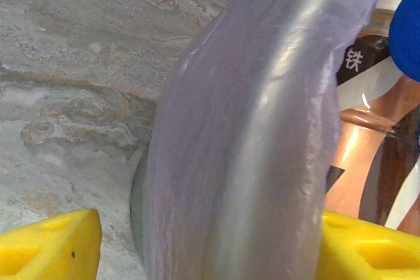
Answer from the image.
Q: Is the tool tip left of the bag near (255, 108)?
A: yes
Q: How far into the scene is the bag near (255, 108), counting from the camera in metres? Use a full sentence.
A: The bag near (255, 108) lies at roughly 0.060 m from the camera.
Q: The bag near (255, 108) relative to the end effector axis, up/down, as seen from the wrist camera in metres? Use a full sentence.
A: The end-effector-frame vertical offset from the gripper line to the bag near (255, 108) comes out to 0.045 m up.
